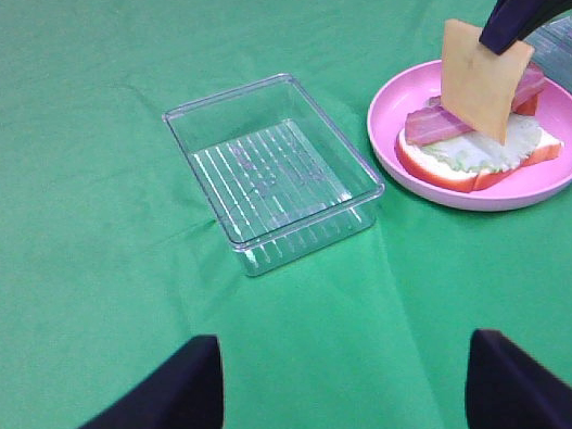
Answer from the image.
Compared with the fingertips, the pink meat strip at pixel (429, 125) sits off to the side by 8.7 cm to the right.
